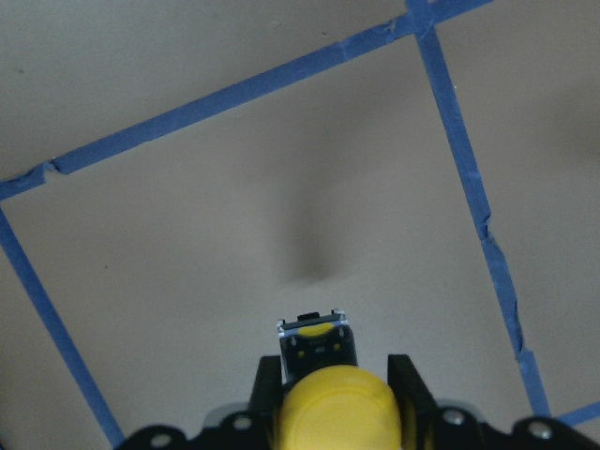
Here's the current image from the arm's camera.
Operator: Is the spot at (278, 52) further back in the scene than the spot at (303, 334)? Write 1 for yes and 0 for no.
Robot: 1
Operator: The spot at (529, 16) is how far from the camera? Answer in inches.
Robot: It's about 8.1 inches away.
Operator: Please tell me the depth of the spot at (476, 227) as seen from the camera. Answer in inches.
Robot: 9.1 inches.
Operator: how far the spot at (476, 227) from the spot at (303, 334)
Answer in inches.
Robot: Estimated: 4.6 inches.
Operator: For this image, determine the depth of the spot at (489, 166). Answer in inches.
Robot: 8.8 inches or so.
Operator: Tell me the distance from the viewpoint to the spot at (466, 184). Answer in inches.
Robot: Its depth is about 8.9 inches.
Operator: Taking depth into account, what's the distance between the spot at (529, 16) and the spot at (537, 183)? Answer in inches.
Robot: It comes to 3.2 inches.
